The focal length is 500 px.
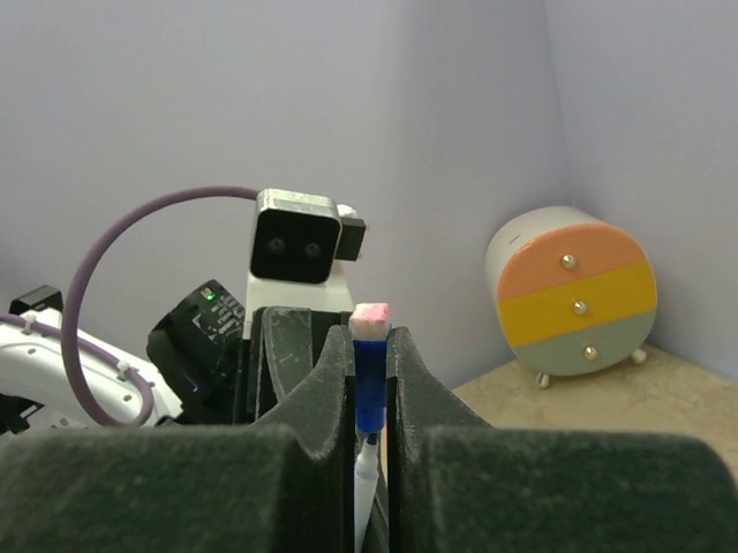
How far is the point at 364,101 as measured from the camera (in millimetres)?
767

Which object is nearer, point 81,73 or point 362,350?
point 362,350

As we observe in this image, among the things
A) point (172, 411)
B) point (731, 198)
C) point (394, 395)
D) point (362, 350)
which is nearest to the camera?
point (394, 395)

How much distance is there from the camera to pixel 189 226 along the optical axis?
73.4cm

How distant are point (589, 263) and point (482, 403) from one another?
282 mm

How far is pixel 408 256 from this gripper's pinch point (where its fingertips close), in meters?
0.70

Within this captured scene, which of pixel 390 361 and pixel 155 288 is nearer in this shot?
pixel 390 361

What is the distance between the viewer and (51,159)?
0.67 m

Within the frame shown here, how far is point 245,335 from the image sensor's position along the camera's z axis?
241 millimetres

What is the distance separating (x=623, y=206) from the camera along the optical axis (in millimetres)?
801

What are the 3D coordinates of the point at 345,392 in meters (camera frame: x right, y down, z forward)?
(-0.004, 0.022, 0.092)

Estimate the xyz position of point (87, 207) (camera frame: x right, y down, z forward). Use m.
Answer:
(-0.389, -0.095, 0.691)

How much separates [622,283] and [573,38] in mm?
396

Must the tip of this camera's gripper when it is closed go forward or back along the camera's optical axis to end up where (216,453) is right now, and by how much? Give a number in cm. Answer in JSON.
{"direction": "back", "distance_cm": 11.6}

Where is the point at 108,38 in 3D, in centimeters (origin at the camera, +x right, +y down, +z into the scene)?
(-33.9, -31.1, 65.3)

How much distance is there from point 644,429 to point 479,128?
0.52 meters

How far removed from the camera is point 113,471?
0.03 m

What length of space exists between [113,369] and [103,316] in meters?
0.39

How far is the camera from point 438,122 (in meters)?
0.81

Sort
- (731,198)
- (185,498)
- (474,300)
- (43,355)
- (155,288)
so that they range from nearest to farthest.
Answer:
(185,498), (43,355), (731,198), (155,288), (474,300)

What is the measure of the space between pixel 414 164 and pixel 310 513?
0.80 metres

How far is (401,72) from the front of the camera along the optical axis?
773 millimetres

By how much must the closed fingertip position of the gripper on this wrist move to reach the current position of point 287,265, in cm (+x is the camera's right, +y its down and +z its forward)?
(-4.2, -2.3, 10.2)

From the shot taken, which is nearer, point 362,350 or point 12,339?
point 362,350

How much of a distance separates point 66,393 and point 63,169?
1.338ft

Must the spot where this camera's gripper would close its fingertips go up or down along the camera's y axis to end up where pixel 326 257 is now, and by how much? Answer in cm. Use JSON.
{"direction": "up", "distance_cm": 2.7}

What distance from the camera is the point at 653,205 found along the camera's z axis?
2.439 feet
